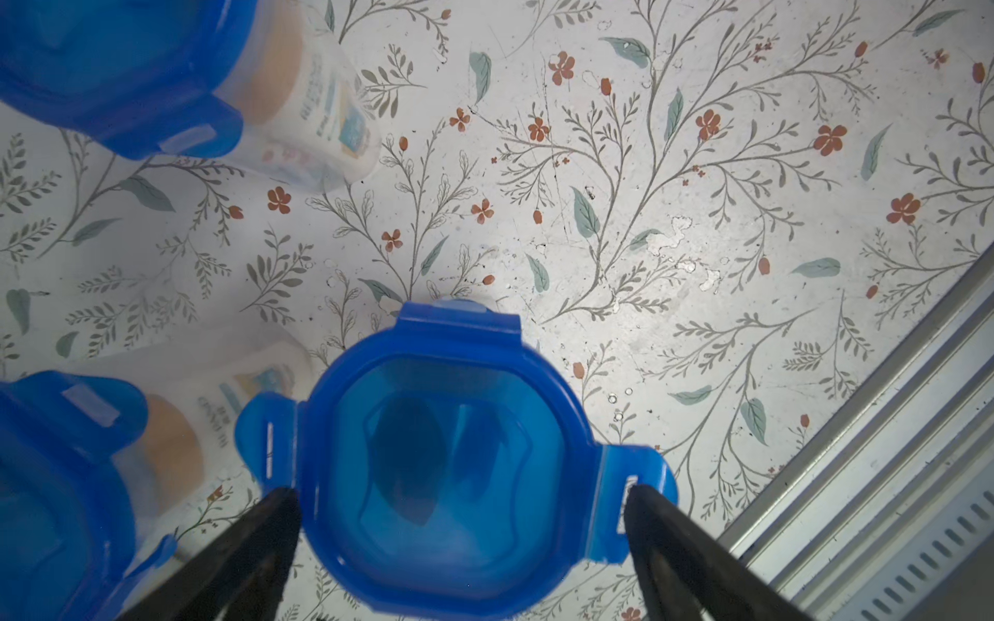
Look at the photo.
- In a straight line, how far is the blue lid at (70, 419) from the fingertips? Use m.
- 0.125 m.
